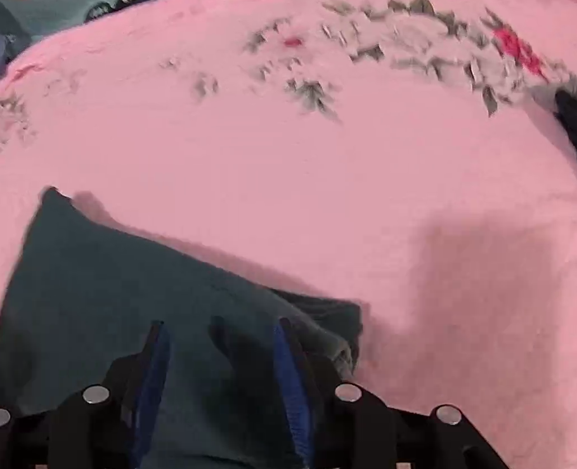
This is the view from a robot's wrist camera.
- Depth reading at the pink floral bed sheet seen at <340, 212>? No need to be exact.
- 209 millimeters
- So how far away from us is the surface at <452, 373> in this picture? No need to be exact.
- 150 millimeters
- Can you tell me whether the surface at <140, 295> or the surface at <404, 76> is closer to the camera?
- the surface at <140, 295>
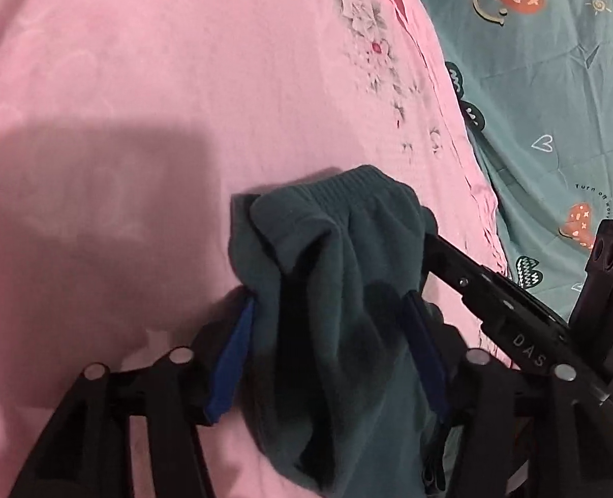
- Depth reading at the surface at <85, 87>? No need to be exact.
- 78 millimeters
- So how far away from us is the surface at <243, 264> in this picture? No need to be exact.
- 126 millimeters
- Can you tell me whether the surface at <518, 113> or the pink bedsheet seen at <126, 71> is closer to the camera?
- the pink bedsheet seen at <126, 71>
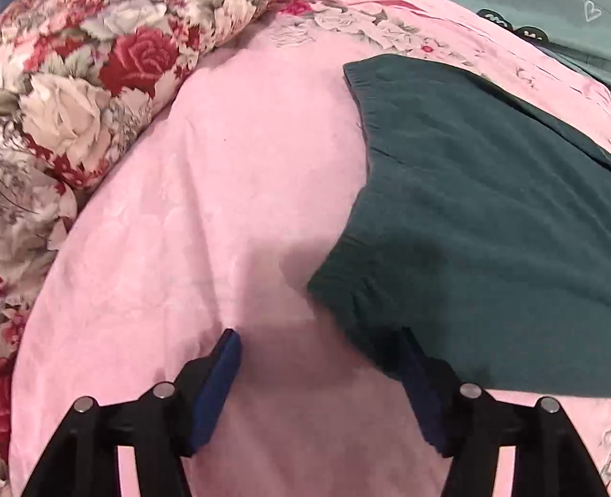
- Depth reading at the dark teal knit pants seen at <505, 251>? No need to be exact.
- 128 millimeters
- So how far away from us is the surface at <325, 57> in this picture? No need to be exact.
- 244 millimeters
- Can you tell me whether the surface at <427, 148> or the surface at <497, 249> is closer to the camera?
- the surface at <497, 249>
